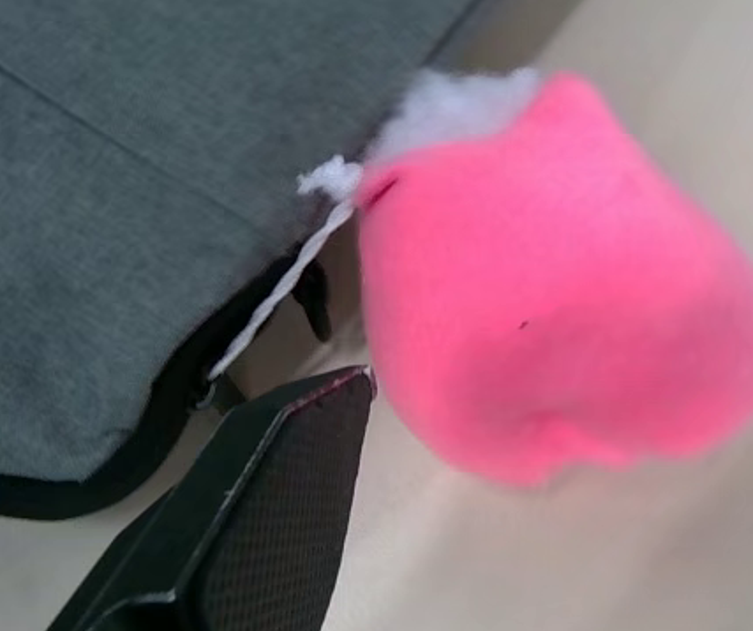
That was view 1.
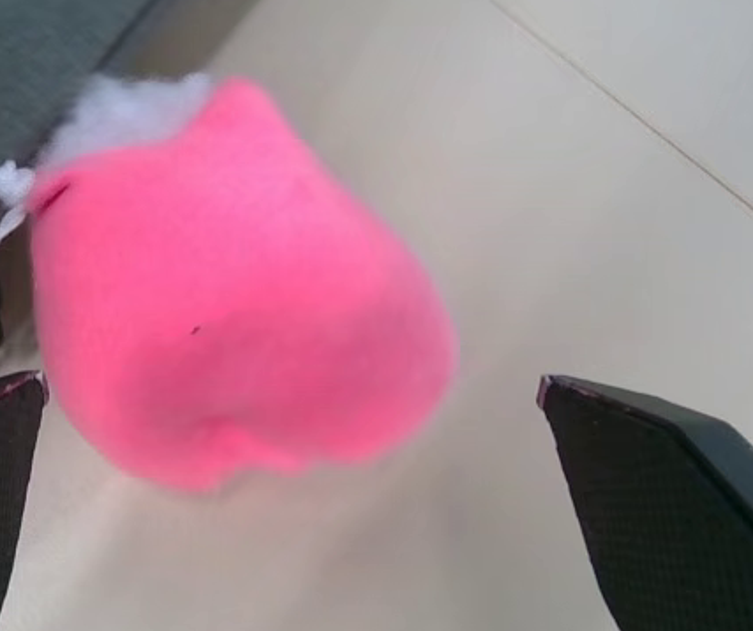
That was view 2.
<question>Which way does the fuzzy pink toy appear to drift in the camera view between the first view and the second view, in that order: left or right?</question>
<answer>left</answer>
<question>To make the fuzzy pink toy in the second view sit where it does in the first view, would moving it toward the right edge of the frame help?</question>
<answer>yes</answer>
